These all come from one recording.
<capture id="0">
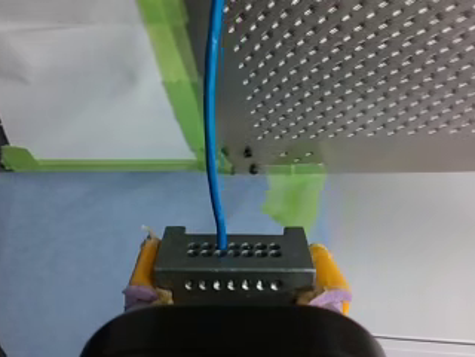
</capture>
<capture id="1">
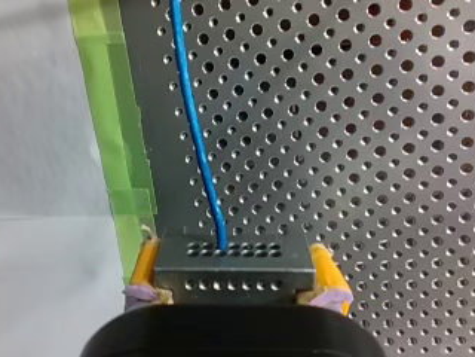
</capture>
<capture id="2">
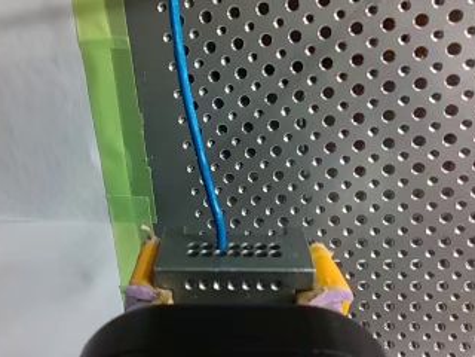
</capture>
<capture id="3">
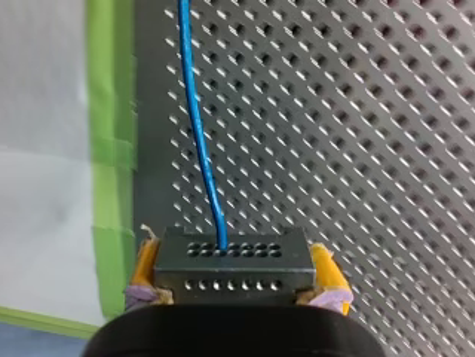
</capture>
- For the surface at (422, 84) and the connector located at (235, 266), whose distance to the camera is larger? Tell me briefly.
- the surface at (422, 84)
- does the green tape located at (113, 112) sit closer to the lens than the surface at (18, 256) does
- Yep
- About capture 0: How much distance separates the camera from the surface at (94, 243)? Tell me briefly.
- Approximately 30.2 inches.
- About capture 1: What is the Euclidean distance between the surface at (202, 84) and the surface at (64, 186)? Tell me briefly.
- About 6.5 inches apart.
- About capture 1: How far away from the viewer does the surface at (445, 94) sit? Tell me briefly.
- The surface at (445, 94) sits about 12.6 inches away.
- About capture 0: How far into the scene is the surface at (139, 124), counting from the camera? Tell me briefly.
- 20.9 inches, roughly.
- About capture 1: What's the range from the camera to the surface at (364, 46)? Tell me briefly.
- 12.5 inches.
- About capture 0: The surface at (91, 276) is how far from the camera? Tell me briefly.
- Close to 31.2 inches.
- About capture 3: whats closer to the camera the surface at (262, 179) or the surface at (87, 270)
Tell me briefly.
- The closer one is the surface at (262, 179).
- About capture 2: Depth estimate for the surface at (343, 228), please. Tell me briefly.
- Around 13.9 inches.
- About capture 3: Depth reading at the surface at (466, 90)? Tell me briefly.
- Estimated at 12.0 inches.
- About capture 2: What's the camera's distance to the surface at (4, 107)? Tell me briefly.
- Depth: 15.1 inches.
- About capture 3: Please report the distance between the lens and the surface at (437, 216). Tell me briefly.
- Looks like 13.5 inches.
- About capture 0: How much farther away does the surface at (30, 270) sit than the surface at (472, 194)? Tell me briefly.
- 7.2 inches farther.
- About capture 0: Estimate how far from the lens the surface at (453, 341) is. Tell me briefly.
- Close to 33.1 inches.
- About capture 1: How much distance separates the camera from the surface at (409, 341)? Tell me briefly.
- Close to 15.8 inches.
